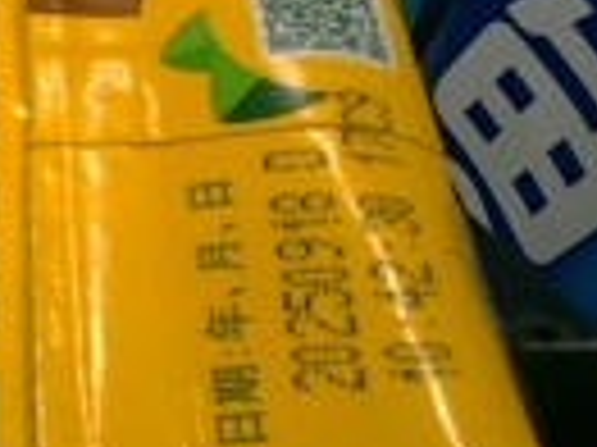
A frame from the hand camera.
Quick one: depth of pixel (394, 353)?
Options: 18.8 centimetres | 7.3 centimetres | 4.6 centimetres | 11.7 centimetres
7.3 centimetres
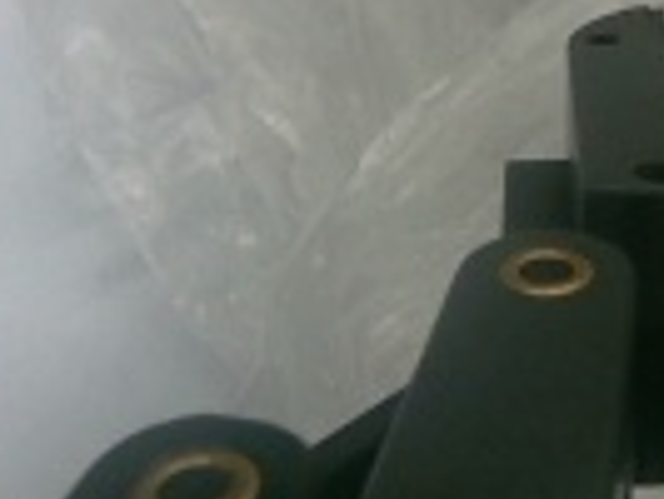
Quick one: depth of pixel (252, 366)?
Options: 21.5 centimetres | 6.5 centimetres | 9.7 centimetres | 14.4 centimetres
14.4 centimetres
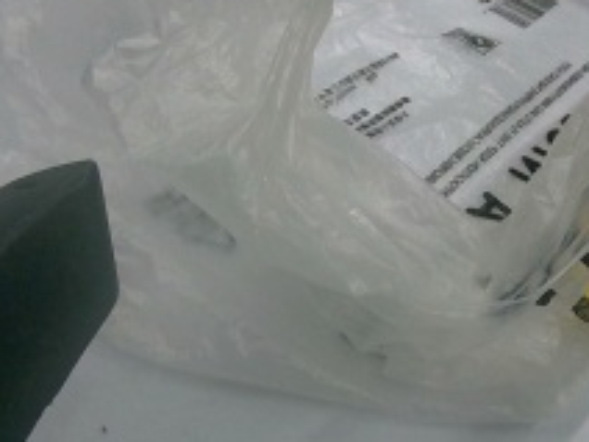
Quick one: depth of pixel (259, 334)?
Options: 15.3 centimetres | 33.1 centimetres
15.3 centimetres
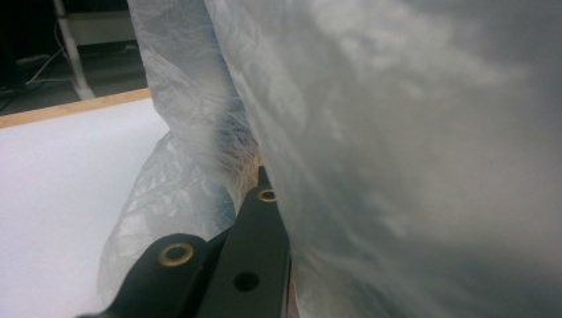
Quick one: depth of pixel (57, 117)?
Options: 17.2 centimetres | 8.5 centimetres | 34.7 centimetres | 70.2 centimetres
34.7 centimetres
